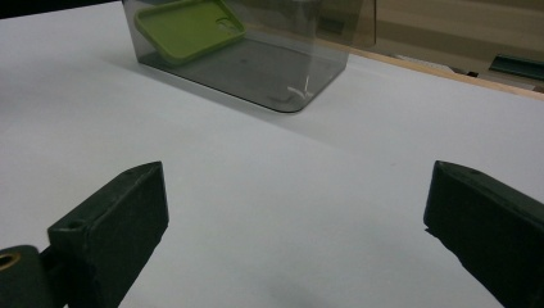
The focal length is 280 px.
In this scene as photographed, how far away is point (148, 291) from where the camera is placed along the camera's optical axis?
0.13m

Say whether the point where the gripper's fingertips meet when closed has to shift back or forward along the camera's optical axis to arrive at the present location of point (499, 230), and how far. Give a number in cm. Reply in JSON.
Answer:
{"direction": "back", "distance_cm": 4.3}

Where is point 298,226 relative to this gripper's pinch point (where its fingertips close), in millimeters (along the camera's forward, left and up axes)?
(56, -8, -35)

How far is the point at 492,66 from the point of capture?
44.93 inches

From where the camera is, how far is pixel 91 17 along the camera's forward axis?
46.5 centimetres

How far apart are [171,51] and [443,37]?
1283mm

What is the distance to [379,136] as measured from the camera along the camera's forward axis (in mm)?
248

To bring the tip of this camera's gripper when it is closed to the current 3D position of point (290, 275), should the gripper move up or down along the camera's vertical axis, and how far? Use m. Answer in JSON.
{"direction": "down", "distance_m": 0.054}

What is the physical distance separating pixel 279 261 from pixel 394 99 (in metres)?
0.24

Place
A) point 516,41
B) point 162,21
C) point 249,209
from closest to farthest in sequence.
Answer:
point 249,209 < point 162,21 < point 516,41

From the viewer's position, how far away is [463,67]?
3.937 ft

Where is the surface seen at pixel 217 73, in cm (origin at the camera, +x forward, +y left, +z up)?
(27.6, 5.3, 8.0)

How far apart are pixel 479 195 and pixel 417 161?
6.43 inches

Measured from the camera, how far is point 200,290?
0.14 meters

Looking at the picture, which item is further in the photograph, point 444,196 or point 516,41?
point 516,41

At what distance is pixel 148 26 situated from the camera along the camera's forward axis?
0.29 meters

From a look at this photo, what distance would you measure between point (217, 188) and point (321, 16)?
0.519 ft

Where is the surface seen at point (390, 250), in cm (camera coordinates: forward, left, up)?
(15.9, -6.9, -5.5)

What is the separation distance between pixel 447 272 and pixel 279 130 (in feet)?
0.51

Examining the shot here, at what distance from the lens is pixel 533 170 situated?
0.739 ft

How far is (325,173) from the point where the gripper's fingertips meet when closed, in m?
0.10

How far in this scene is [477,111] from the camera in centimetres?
29.7

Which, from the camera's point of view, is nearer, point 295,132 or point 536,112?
point 295,132

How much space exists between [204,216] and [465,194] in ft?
0.44

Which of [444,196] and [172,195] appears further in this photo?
[172,195]

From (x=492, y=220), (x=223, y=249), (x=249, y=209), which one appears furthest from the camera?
(x=249, y=209)

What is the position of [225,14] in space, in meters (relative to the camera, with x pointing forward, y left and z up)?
(0.236, 0.039, 0.119)
